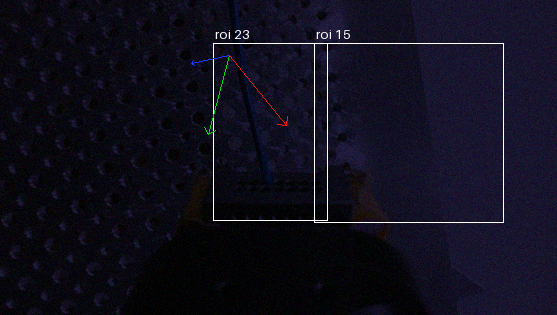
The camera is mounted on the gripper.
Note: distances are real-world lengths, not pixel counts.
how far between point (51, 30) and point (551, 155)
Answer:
346mm.
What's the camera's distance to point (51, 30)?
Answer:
231mm.
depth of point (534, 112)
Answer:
286mm.
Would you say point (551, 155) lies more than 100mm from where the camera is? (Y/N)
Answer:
Y.
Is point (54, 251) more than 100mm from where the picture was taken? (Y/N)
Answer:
Y.
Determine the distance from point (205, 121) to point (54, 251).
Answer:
120mm.
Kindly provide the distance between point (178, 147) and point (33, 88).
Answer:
89mm.
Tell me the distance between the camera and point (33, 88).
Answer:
232mm.
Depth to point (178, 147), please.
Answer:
245mm.
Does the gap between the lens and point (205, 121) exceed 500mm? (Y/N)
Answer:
N.
